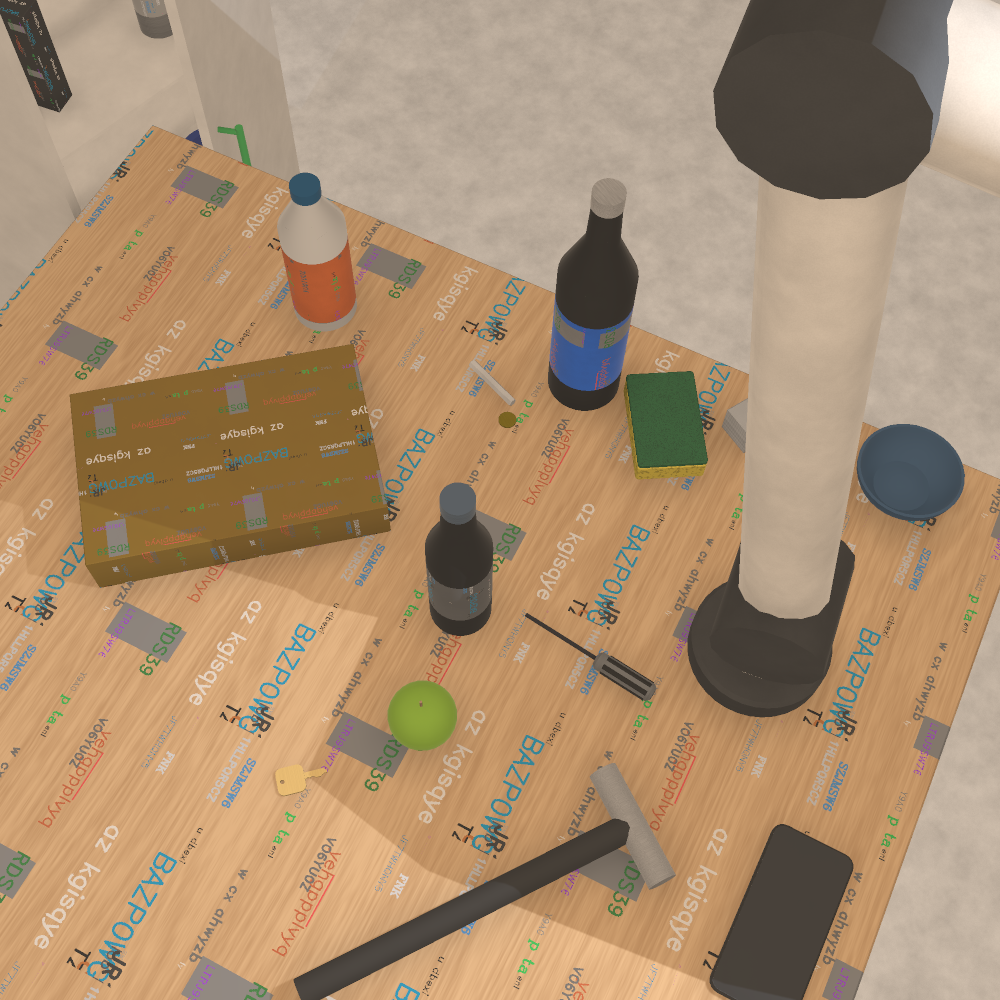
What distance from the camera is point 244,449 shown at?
128.1 centimetres

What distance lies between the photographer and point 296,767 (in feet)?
3.912

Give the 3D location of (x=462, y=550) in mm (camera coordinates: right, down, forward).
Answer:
(-32, 43, 1109)

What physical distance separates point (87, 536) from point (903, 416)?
5.360 ft

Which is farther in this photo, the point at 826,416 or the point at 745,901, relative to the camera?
the point at 745,901

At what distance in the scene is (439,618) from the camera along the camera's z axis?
1.235 meters

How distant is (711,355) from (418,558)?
4.265ft

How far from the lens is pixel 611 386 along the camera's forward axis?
1347mm

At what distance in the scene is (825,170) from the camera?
2.029 feet

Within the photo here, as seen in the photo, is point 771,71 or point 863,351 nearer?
point 771,71

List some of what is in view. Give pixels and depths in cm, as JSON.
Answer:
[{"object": "key", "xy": [294, 779], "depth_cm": 118.7}, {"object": "screwdriver", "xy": [611, 668], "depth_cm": 122.4}]

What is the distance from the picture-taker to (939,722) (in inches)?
48.21

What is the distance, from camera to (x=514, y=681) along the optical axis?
1236mm

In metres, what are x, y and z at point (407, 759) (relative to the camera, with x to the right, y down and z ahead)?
(-0.085, 0.238, 1.200)

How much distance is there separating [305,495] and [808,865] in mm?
572

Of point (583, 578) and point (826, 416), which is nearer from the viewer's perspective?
point (826, 416)

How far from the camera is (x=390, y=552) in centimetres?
129.4

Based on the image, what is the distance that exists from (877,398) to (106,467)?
1.583 m
